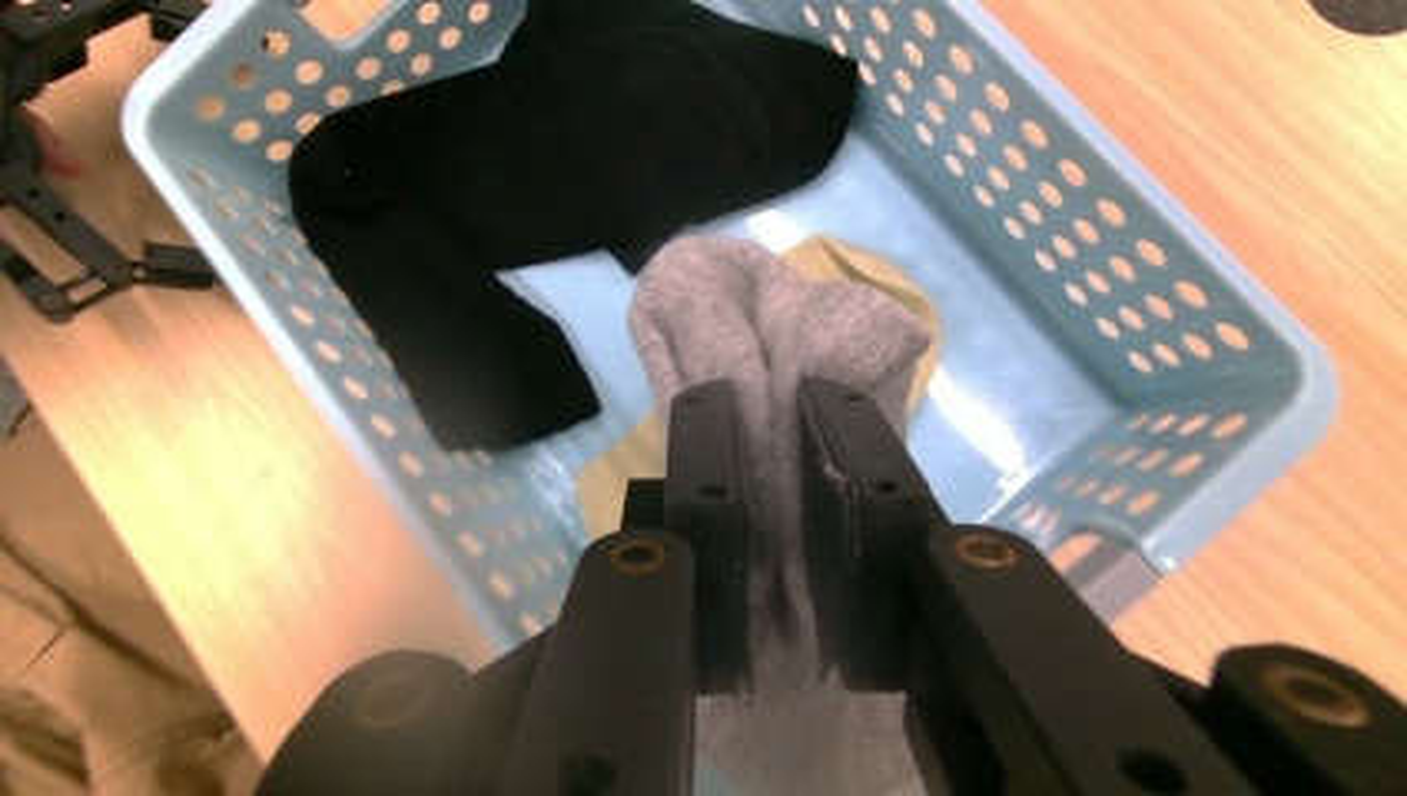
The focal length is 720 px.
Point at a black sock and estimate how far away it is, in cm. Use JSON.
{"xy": [549, 150], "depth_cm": 27.8}
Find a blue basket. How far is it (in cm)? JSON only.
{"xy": [1163, 356], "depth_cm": 22.1}
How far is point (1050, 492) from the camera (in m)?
0.242
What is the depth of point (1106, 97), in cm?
26.7
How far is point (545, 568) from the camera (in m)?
0.241
